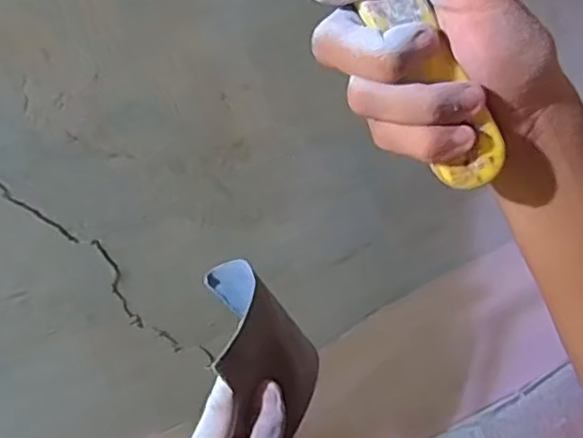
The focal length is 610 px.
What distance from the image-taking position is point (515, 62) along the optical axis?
0.236m

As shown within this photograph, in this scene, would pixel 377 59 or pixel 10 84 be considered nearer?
pixel 377 59

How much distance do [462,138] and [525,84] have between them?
0.117 ft

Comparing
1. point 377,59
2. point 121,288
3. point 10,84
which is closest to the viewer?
point 377,59

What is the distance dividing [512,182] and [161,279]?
0.960 feet

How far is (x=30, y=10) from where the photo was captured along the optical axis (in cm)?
27.7

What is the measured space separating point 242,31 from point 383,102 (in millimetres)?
111

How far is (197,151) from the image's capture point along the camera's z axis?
392 mm

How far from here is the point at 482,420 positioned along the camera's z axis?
5.061 ft

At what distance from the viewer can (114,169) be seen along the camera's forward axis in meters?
0.373

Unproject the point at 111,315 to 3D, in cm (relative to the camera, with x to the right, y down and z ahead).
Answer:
(-13.3, 7.1, 49.2)

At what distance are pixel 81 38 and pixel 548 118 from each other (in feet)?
0.727

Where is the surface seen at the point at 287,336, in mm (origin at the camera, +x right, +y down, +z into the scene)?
(0, 76, 413)

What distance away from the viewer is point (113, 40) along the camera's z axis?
30.3 centimetres

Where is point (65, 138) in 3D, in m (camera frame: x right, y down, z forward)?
(-0.118, -0.044, 0.341)

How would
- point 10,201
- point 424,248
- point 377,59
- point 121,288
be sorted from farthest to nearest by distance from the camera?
point 424,248 → point 121,288 → point 10,201 → point 377,59

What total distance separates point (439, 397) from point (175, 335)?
2.630 feet

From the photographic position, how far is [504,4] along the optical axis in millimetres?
227

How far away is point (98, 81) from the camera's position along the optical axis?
1.042ft

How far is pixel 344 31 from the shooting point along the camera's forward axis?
23.8 centimetres

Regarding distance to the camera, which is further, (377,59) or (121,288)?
(121,288)

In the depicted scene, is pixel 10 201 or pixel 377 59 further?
pixel 10 201

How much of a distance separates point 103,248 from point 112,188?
0.200ft
